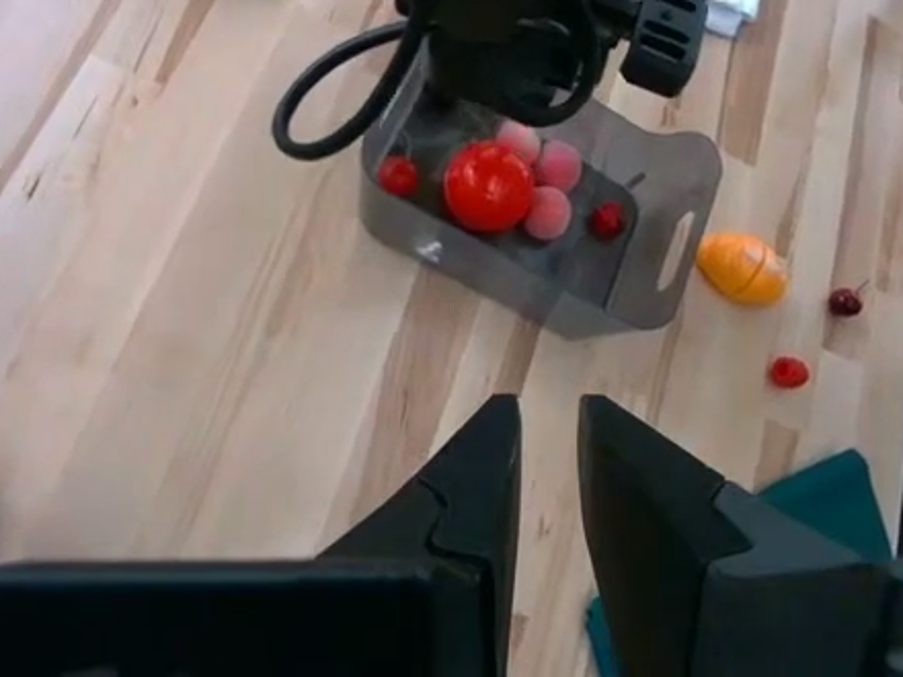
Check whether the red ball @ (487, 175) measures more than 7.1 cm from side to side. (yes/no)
No

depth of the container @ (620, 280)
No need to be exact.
About 46 cm from the camera.

